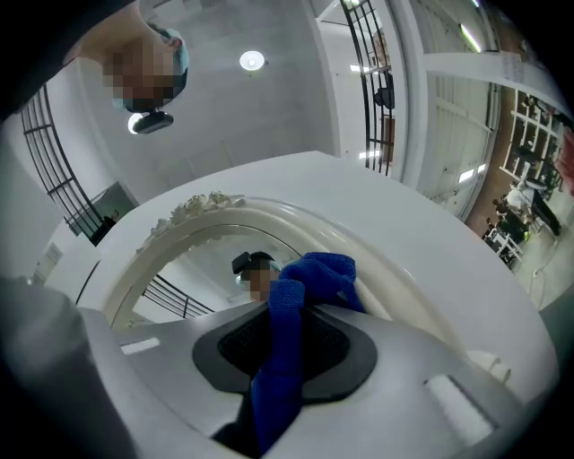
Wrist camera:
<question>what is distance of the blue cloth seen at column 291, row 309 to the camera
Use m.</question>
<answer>Around 0.083 m.</answer>
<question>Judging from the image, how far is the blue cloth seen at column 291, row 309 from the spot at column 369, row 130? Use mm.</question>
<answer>Approximately 3280 mm.</answer>
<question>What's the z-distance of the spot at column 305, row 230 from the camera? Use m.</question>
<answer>Close to 0.139 m.</answer>
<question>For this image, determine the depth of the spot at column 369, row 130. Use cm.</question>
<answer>203.7 cm.</answer>
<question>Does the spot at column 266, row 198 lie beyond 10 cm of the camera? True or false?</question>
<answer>True</answer>
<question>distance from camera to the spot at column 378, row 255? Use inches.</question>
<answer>It's about 3.7 in away.</answer>
